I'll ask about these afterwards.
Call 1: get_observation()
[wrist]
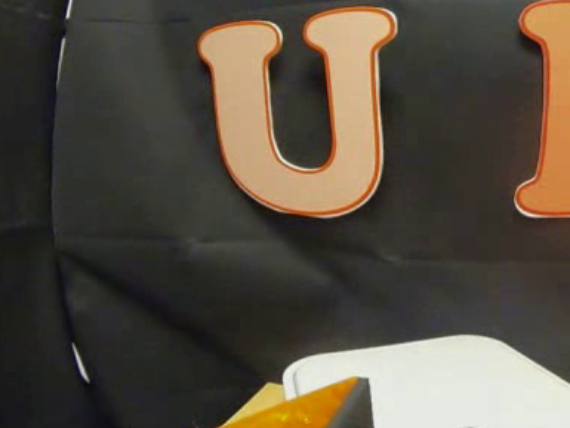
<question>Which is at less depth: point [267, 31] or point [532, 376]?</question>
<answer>point [532, 376]</answer>
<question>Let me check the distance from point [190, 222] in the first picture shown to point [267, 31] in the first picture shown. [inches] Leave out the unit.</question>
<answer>14.0</answer>
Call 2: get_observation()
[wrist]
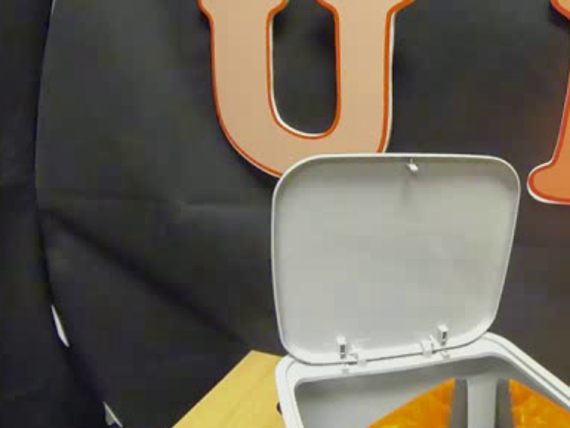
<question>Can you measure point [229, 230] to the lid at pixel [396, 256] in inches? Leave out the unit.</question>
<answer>15.5</answer>
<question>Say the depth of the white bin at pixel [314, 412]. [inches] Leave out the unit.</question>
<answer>16.0</answer>
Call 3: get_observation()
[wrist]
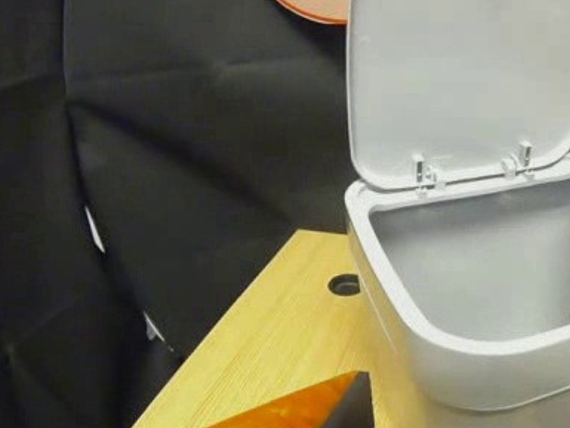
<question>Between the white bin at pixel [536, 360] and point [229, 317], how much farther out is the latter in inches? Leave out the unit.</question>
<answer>19.3</answer>
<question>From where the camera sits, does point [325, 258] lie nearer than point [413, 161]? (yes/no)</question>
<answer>No</answer>
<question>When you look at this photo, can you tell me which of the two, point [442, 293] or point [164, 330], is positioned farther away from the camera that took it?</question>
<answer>point [164, 330]</answer>
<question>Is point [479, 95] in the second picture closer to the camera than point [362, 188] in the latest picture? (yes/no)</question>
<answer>No</answer>
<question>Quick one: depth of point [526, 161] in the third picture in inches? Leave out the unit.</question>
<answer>14.0</answer>
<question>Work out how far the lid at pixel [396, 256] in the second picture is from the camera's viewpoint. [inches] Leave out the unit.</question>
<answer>14.8</answer>
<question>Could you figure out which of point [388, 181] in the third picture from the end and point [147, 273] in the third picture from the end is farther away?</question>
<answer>point [147, 273] in the third picture from the end</answer>
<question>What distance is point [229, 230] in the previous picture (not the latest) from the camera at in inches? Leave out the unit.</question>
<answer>28.7</answer>
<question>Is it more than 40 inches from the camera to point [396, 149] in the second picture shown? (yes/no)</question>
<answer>No</answer>
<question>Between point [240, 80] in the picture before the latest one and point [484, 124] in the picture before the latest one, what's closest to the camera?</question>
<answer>point [484, 124] in the picture before the latest one</answer>
